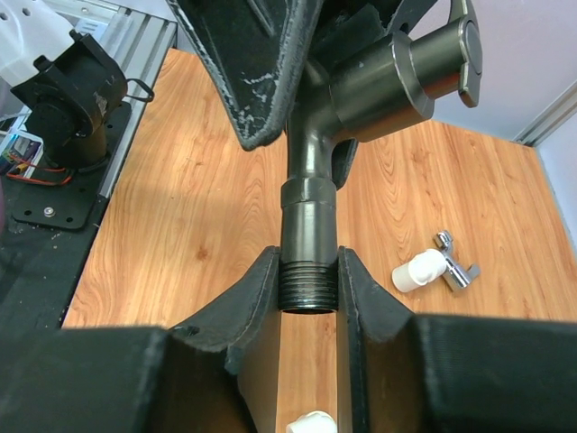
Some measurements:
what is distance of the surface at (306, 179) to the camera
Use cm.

around 13.0cm

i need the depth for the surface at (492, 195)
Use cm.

around 64.0cm

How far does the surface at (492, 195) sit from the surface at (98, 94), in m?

around 0.597m

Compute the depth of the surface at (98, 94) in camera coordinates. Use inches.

around 14.6in

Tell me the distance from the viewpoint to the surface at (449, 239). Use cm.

around 53.7cm

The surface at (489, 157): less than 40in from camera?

yes

